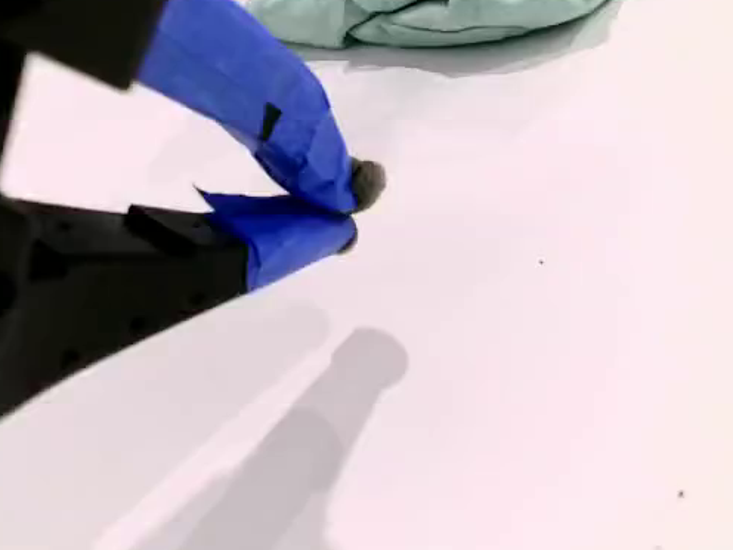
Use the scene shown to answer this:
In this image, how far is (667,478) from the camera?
83 mm

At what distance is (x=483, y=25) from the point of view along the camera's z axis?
155 millimetres

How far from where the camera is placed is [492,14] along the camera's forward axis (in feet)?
0.495

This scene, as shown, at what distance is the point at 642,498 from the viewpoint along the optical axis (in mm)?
83

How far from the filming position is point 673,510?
8.1 cm
